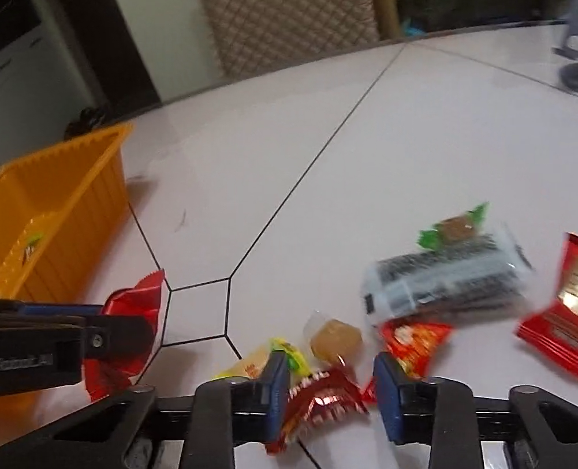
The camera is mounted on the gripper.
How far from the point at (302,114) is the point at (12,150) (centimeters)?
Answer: 240.4 cm
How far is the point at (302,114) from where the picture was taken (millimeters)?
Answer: 418 mm
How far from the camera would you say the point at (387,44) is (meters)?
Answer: 0.506 m
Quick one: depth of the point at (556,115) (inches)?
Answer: 12.2 in
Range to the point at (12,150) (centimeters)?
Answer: 212.6 cm
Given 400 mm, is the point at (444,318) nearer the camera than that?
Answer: yes
